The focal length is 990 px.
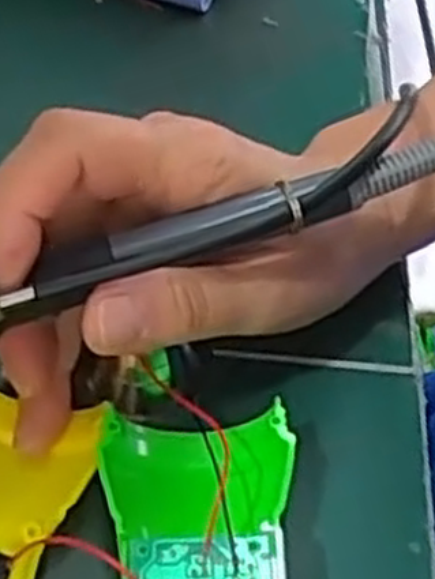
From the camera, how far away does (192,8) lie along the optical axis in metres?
0.42

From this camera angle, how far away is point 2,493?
28.1 centimetres

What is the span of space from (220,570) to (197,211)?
9.0 cm

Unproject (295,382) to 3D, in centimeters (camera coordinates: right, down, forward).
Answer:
(2.4, 2.9, 31.8)

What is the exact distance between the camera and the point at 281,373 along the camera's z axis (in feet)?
1.05

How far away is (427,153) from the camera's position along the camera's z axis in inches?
10.49

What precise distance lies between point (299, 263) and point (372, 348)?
6.1cm

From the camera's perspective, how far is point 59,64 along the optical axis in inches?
16.13

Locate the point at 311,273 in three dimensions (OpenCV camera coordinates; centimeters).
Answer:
(2.7, -0.5, 28.2)

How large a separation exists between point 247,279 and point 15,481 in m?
0.09

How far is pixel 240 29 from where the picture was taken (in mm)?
420

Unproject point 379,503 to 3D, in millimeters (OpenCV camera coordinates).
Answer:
(47, 61, 298)

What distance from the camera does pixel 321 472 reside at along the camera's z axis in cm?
30.1

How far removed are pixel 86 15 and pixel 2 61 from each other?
0.04 meters

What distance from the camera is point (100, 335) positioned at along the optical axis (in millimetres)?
244

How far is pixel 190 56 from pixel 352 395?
0.17 meters

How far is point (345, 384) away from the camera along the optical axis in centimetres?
32.0

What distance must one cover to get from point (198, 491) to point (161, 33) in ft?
0.69
